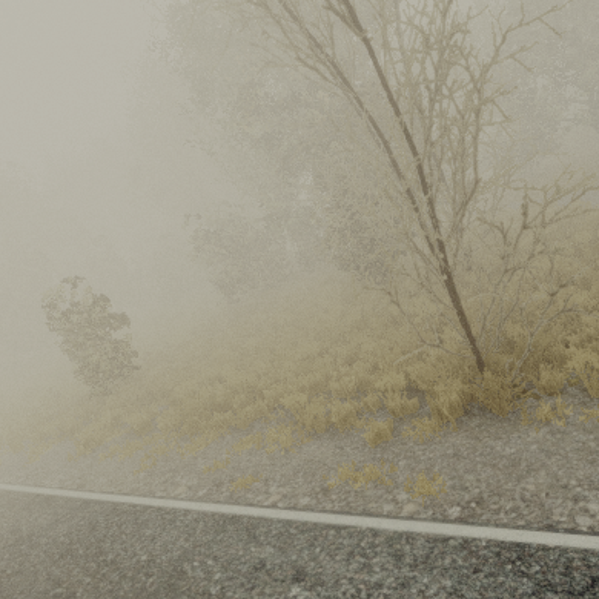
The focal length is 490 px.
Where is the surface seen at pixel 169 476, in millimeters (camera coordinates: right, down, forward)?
(-2238, 3065, 8499)

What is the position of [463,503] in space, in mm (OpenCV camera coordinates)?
(1754, 2185, 5264)

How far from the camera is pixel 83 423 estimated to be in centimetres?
1378

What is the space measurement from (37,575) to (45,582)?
340 millimetres

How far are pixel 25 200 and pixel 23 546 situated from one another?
1318 inches

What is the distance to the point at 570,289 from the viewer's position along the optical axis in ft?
30.8

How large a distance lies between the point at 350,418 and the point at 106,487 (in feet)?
15.4

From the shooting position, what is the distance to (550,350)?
7.47 m

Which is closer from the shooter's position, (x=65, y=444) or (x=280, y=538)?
(x=280, y=538)

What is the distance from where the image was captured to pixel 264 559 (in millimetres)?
5252

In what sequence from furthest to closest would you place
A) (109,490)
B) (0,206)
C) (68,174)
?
(68,174), (0,206), (109,490)

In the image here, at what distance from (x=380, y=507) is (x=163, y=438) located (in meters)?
6.00

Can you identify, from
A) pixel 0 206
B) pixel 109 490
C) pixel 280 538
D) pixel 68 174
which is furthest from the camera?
pixel 68 174

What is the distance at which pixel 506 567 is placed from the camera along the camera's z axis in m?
4.10

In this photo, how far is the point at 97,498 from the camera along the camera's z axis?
833 cm

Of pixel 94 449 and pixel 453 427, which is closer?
pixel 453 427

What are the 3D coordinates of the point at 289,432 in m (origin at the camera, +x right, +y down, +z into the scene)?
(-0.17, 2.28, 8.41)

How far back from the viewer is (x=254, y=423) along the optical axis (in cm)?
944

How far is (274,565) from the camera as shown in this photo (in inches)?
201

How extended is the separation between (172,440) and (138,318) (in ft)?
78.7

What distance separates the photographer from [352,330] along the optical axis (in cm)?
1209

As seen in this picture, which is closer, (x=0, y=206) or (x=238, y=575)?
(x=238, y=575)
